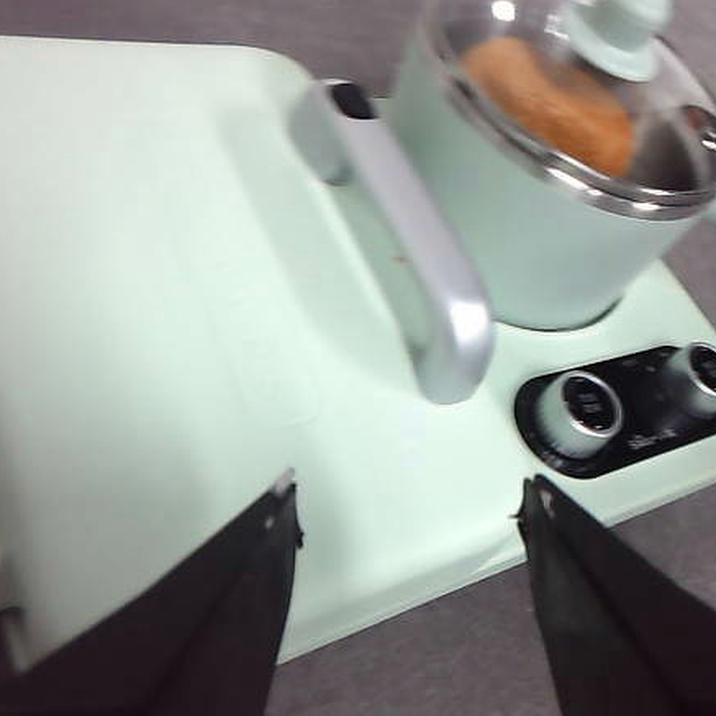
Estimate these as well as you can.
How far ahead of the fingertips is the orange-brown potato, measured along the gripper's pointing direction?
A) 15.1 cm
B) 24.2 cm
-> B) 24.2 cm
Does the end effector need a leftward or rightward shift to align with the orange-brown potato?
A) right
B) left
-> A) right
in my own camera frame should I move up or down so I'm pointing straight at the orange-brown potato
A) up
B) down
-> A) up
